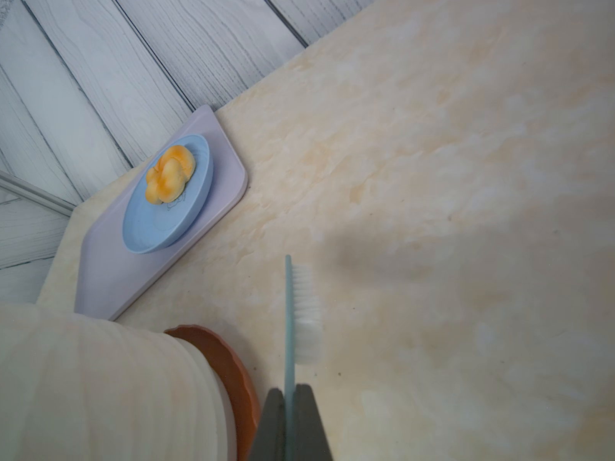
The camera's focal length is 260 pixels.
From the camera's point of view, which is nearer: the point at (518, 265) or the point at (223, 380)?

Going with the point at (518, 265).

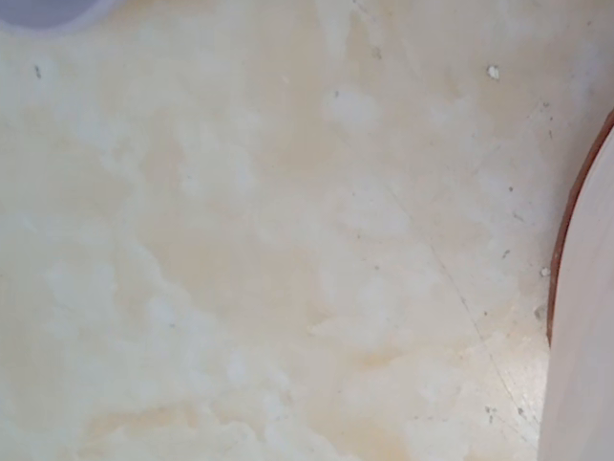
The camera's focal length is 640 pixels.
From the camera's point of view, which is nearer: the point at (122, 222) or the point at (437, 35)?

Going with the point at (437, 35).

